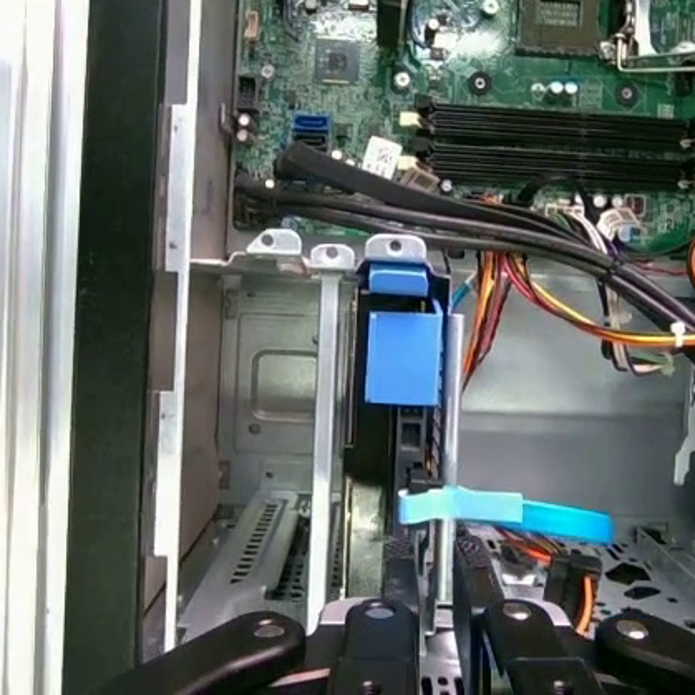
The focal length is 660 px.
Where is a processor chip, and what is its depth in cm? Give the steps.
Position in the image: (558, 2)
Opposite edges: (519, 12), (597, 15)
Span in the image = sqrt((597 - 519)^2 + (15 - 12)^2) = 78 px
True span ≈ 3.9 cm
Depth = focal length * true span / span in the image = 660 * 3.9 / 78 = 33.0 cm
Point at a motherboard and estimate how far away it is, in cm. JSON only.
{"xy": [425, 38], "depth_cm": 32.3}
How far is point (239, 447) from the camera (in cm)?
33.6
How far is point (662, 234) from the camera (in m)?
0.332
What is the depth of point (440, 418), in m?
0.197
